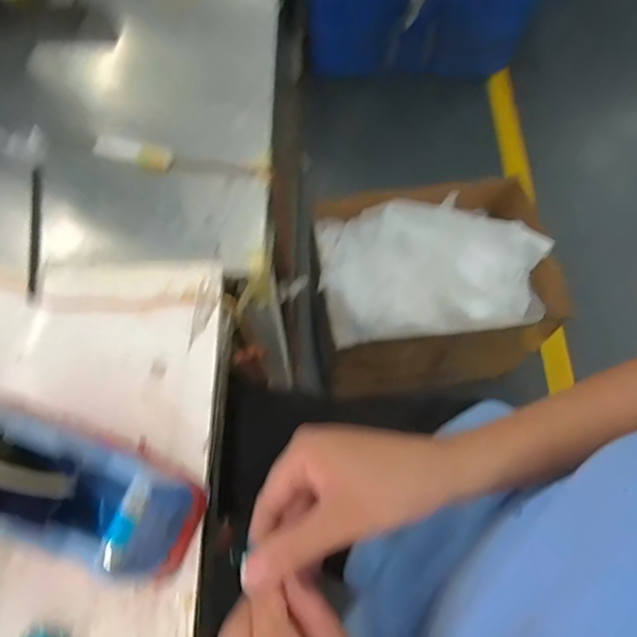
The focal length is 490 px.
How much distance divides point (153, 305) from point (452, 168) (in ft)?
4.182

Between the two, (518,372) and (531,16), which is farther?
(531,16)

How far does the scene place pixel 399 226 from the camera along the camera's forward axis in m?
0.904

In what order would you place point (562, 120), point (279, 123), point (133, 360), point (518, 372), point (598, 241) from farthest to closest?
point (598, 241) → point (562, 120) → point (279, 123) → point (518, 372) → point (133, 360)

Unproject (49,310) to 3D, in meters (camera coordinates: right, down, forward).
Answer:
(-0.234, -0.007, 0.428)

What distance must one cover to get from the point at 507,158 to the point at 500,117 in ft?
0.400

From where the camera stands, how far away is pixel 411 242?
900 mm

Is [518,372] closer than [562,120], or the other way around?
[518,372]

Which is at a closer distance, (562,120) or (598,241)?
(562,120)

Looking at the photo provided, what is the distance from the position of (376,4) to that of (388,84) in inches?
11.83

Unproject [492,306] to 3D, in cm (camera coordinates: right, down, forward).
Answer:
(30.7, -2.1, 86.8)

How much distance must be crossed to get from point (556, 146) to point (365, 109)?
35.47 inches

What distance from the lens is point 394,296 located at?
0.873 meters

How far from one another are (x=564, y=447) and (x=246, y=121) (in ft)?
1.357

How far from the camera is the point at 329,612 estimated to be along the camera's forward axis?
0.302 m

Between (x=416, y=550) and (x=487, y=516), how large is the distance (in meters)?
0.099

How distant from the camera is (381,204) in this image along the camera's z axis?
3.062 ft

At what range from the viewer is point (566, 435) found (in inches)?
12.28

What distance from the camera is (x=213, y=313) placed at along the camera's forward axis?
0.430 meters

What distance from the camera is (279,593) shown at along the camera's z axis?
0.296 metres

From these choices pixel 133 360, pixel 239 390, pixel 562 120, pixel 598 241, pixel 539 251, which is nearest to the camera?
pixel 133 360

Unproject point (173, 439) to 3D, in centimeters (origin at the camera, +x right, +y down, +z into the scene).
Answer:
(-11.6, 9.6, 39.2)

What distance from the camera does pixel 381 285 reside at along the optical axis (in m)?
0.876
